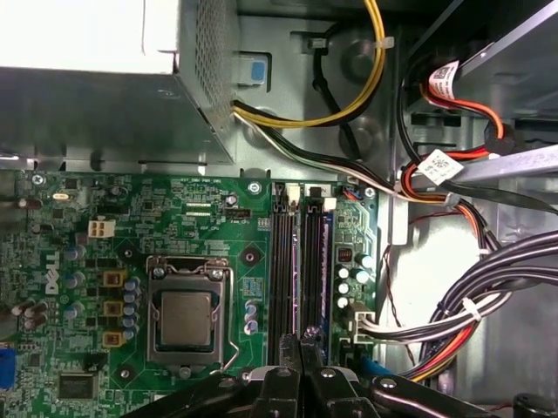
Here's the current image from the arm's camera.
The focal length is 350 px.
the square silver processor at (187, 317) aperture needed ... 0.030 m
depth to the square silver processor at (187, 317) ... 0.209 m
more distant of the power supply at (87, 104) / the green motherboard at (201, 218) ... the green motherboard
